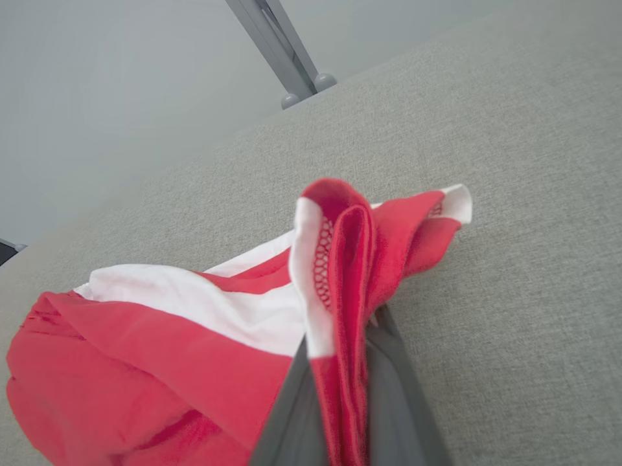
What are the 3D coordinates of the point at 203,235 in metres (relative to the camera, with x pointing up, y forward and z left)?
(-0.003, 0.282, 0.091)

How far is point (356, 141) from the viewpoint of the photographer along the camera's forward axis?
25.4 cm

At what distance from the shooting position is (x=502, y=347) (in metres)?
0.127

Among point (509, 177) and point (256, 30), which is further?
point (256, 30)

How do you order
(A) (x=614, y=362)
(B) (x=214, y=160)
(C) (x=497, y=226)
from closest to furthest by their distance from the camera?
(A) (x=614, y=362) < (C) (x=497, y=226) < (B) (x=214, y=160)

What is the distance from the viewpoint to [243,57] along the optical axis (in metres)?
0.563

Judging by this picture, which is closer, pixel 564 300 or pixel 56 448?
pixel 564 300

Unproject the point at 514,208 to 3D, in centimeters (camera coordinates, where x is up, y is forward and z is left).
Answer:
(1.3, 15.7, -10.6)

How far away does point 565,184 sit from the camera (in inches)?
5.90

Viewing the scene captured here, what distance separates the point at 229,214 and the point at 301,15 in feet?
1.366

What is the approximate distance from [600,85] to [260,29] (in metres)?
0.506

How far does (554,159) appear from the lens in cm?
16.0

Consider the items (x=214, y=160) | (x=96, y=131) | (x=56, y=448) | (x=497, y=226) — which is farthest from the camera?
(x=96, y=131)

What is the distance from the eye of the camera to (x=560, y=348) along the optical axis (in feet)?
0.381

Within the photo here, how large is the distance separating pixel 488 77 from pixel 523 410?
0.723 feet

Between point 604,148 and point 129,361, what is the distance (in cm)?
26.9

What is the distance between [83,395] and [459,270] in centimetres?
21.4

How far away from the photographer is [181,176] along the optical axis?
0.381m

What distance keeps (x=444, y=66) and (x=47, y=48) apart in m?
0.643

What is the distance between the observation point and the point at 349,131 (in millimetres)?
267

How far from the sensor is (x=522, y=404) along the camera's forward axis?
0.114m

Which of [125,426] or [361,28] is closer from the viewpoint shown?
[125,426]

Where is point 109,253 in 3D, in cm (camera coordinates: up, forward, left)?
(-2.1, 35.6, 21.1)
